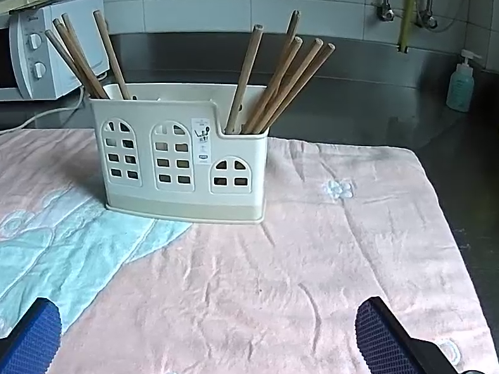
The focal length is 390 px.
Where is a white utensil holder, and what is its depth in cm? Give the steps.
Location: (169, 162)
Endpoints: (98, 150), (266, 154)
Span in the image = √((266 − 98)² + (154 − 150)²) = 168 px
Physical span ≈ 18.9 cm
Depth = focal length × physical span / span in the image = 390 × 18.9 / 168 = 43.9 cm
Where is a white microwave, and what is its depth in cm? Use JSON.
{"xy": [4, 57], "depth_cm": 88.1}
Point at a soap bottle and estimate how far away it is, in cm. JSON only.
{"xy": [461, 83], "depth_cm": 82.1}
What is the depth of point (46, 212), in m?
0.478
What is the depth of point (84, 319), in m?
0.327
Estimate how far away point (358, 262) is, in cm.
37.4
